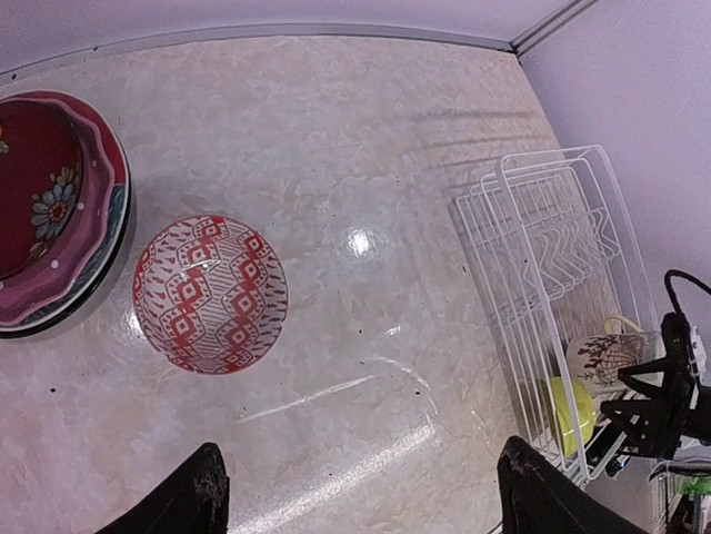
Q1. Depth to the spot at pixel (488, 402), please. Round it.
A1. 18 inches

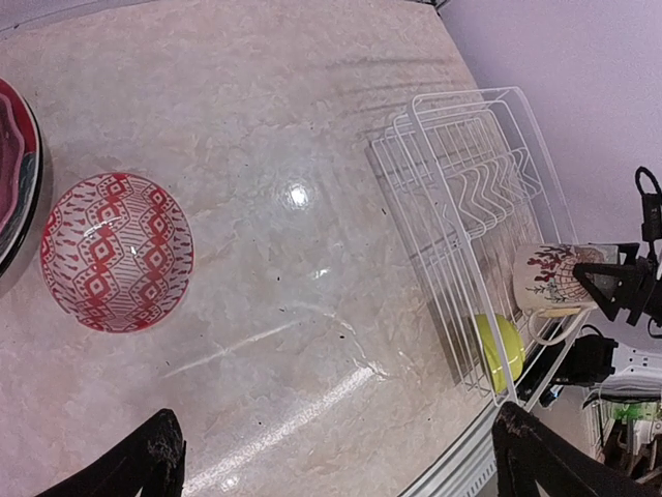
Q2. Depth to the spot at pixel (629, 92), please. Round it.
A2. 18 inches

